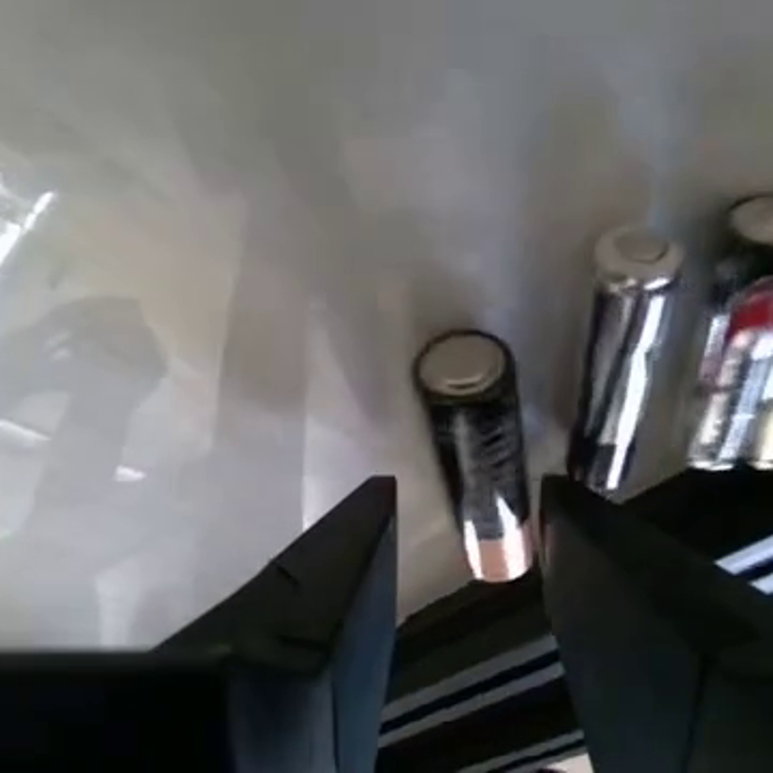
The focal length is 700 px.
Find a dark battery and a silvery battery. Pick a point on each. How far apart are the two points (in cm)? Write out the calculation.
Dark battery: at (471, 439), depth ≈ 10.4 cm
Silvery battery: at (625, 355), depth ≈ 9.5 cm
Gap in the image plane ≈ 2.4 cm
Depth gap = 10.4 - 9.5 = 0.9 cm
Total distance = √(gap in the image plane² + depth gap²) = √(2.4² + 0.9²) = 2.6 cm
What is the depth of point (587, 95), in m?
0.075
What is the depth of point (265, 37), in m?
0.069
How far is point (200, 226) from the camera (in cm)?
8.5
